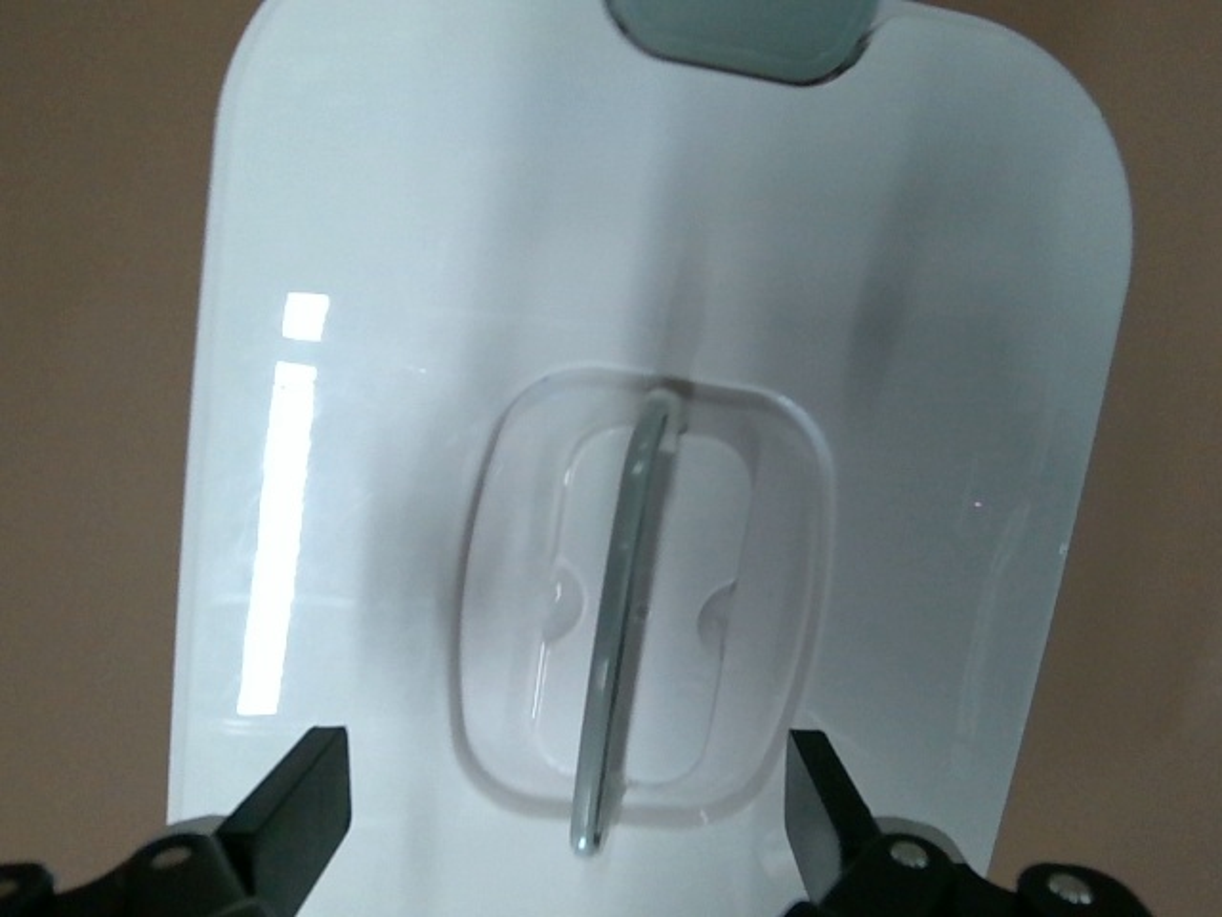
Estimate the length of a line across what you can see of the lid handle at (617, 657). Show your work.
Actual span ≈ 13.7 cm
Edge pixels: (584, 855), (662, 390)
Span in pixels = √((662 − 584)² + (855 − 390)²) = 471 px
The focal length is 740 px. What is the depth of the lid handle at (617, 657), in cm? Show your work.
Distance = focal length × actual span ÷ span in pixels = 740 × 13.7 ÷ 471 = 21.5 cm
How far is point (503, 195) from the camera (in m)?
0.191
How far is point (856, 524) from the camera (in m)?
0.211
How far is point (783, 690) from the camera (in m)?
0.215
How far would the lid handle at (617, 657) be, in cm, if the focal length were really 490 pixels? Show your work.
Distance = focal length × actual span ÷ span in pixels = 490 × 13.7 ÷ 471 = 14.3 cm
